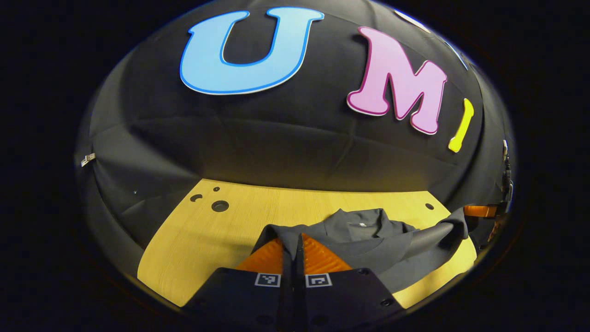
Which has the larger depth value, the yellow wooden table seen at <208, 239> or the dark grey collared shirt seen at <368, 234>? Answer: The dark grey collared shirt is more distant.
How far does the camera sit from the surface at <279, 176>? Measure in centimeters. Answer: About 46.4 cm from the camera.
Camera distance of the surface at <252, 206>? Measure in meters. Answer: Approximately 0.420 m.
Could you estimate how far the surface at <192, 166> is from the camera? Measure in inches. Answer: Around 17.0 in.
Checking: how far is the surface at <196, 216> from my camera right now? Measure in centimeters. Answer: 33.9 cm or so.
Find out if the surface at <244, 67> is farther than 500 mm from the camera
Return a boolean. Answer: false
